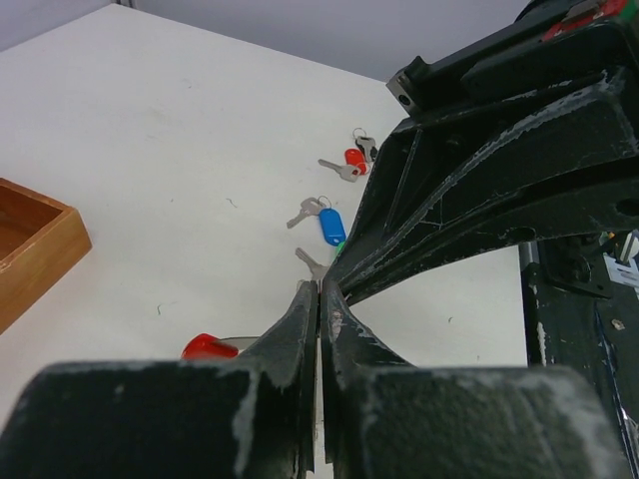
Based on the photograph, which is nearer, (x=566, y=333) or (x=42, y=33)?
(x=566, y=333)

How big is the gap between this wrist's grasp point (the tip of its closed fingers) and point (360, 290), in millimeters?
19

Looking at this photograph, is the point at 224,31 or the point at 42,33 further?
the point at 224,31

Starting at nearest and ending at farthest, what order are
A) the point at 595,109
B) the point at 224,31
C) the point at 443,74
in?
the point at 595,109, the point at 443,74, the point at 224,31

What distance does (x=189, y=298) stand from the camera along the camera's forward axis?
0.319m

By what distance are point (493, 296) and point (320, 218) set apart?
0.186 m

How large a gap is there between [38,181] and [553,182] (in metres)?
0.437

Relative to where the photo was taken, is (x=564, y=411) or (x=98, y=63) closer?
(x=564, y=411)

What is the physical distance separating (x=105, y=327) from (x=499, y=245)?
28.3 cm

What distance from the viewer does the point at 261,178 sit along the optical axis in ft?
1.419

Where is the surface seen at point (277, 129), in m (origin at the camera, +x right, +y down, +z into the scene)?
(-0.062, -0.141, 0.500)

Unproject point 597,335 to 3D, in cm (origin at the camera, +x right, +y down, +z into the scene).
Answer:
(25.3, 9.1, 35.9)

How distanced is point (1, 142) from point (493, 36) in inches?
19.00

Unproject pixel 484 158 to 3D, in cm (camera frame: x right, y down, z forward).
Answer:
(4.8, -2.4, 11.8)

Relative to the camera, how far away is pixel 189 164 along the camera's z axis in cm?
42.8

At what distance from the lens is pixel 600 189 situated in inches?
4.28

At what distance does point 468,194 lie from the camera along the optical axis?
12.7cm

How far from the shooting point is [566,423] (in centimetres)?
3.0

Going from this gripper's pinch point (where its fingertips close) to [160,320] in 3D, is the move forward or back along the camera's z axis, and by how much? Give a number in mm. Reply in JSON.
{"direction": "forward", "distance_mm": 153}

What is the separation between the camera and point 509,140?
0.111 m

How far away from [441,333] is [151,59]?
0.546 meters

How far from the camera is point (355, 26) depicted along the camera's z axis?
64.2 cm

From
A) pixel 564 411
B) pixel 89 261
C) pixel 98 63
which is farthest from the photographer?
pixel 98 63

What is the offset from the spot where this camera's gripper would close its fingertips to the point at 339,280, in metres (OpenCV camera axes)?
(0.008, -0.002, 0.009)

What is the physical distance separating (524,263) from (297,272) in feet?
0.808

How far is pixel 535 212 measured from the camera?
124 millimetres

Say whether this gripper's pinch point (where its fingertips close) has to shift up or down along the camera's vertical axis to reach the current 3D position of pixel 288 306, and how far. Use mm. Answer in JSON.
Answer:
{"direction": "down", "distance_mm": 38}
